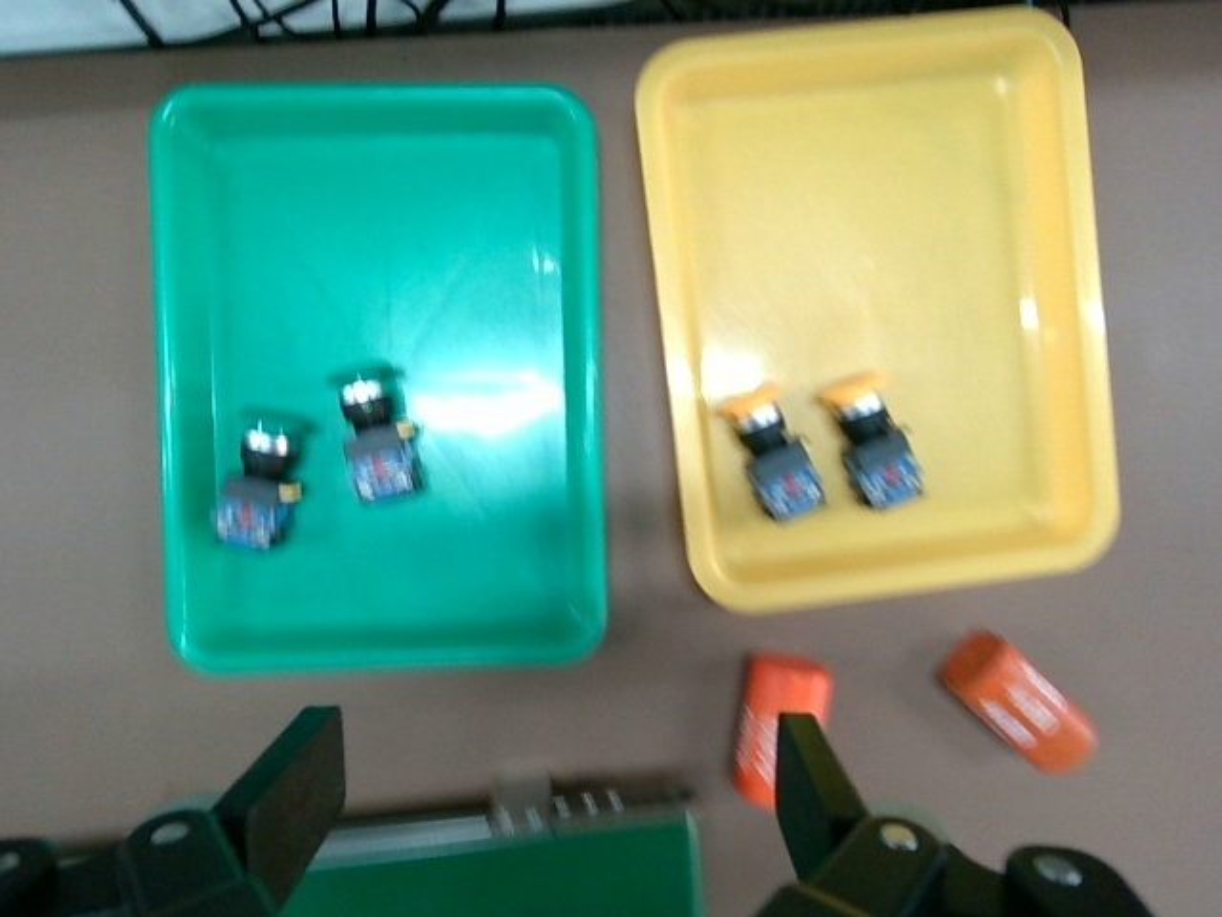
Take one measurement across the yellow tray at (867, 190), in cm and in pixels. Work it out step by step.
Real size ~ 26.2 cm
Edges: (663, 333), (1098, 284)
Size in pixels = sqrt((1098 - 663)**2 + (333 - 284)**2) = 438 px
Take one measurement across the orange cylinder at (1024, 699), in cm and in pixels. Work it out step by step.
Real size ~ 4.2 cm
Edges: (996, 730), (1044, 679)
Size in pixels = sqrt((1044 - 996)**2 + (730 - 679)**2) = 70 px
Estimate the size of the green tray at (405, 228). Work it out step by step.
Real size ~ 33.3 cm
Edges: (371, 87), (385, 667)
Size in pixels = sqrt((385 - 371)**2 + (667 - 87)**2) = 580 px
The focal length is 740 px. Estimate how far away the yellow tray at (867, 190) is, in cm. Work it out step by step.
Depth = focal length * real size / size in pixels = 740 * 26.2 / 438 = 44.3 cm
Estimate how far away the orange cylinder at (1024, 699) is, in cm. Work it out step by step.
Depth = focal length * real size / size in pixels = 740 * 4.2 / 70 = 44.4 cm
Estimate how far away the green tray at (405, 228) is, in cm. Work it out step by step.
Depth = focal length * real size / size in pixels = 740 * 33.3 / 580 = 42.5 cm
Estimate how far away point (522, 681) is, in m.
0.454
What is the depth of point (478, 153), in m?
0.445
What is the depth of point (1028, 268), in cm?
46.2
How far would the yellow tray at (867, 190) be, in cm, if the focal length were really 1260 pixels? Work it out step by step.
Depth = focal length * real size / size in pixels = 1260 * 26.2 / 438 = 75.4 cm
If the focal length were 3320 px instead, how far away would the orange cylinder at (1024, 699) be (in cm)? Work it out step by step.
Depth = focal length * real size / size in pixels = 3320 * 4.2 / 70 = 199.2 cm
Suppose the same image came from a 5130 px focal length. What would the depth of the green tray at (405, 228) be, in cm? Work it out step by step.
Depth = focal length * real size / size in pixels = 5130 * 33.3 / 580 = 294.5 cm
